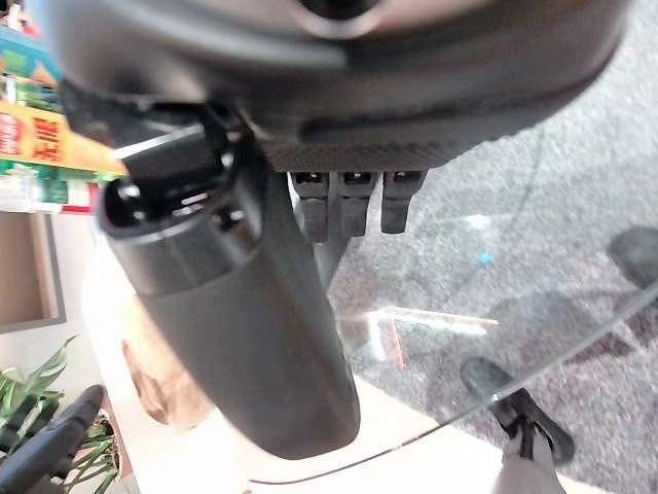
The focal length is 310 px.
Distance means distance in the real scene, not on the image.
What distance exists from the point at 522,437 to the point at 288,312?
0.555 meters

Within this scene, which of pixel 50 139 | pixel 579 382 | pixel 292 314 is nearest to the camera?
pixel 292 314

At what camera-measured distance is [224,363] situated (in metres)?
0.076

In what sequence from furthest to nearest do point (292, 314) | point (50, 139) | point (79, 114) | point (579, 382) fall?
point (579, 382)
point (50, 139)
point (292, 314)
point (79, 114)

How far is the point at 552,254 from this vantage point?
1.659ft

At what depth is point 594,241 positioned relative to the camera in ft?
1.561

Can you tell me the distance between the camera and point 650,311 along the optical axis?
0.446 m

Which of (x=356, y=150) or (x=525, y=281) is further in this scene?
(x=525, y=281)

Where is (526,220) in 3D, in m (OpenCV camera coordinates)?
(0.338, -0.056, 0.522)

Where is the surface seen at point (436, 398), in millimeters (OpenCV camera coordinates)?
(223, 289, 623)

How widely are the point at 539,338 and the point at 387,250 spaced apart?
30.9 cm

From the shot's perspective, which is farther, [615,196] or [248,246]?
[615,196]

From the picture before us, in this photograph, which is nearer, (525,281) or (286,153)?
(286,153)

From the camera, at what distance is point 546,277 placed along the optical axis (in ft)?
1.680

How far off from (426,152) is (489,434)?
0.702m

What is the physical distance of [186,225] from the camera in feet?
0.191

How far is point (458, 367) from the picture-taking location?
0.594 m

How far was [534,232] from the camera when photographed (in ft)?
1.698

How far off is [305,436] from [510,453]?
0.488 metres

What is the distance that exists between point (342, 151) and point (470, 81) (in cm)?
2.8

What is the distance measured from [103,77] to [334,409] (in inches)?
3.93

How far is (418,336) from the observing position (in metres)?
0.635

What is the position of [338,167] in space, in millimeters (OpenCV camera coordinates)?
(3, -22, 77)
